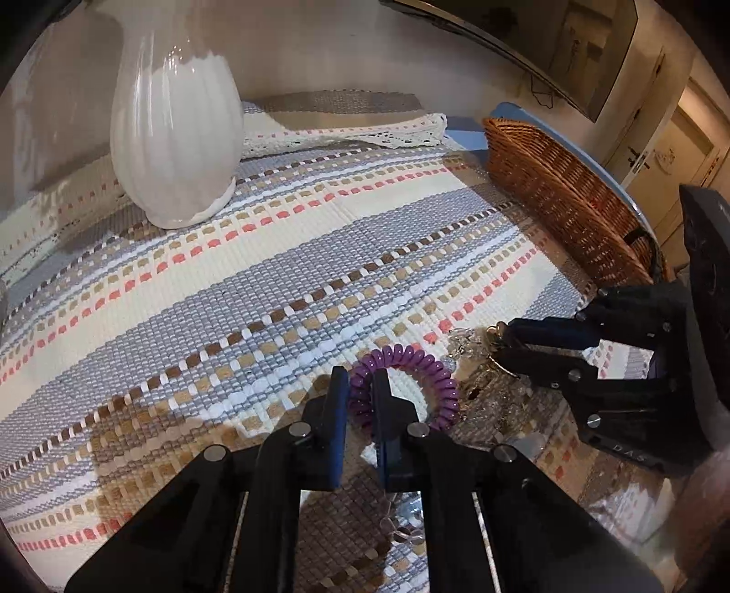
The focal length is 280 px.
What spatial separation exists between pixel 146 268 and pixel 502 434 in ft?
0.760

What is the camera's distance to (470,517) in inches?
1.75

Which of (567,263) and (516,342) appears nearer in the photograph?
(516,342)

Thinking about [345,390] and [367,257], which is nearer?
[345,390]

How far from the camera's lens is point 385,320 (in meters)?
0.153

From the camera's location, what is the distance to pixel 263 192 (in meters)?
0.190

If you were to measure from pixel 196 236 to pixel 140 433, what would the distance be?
124mm

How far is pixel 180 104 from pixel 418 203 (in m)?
0.187

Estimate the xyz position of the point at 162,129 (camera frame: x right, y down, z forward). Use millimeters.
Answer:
(-101, -88, 93)

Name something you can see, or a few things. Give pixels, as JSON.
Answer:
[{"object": "purple coil bracelet", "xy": [409, 388]}]

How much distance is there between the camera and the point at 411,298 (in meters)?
0.164

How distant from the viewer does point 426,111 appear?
0.973ft

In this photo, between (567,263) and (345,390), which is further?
(567,263)

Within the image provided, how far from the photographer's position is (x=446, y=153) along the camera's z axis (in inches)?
11.45

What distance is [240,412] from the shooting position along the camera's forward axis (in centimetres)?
11.2

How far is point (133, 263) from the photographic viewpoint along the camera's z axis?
0.137m

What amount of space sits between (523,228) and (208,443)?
11.78 inches

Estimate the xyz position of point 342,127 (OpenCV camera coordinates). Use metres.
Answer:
(-0.022, -0.188, 0.256)
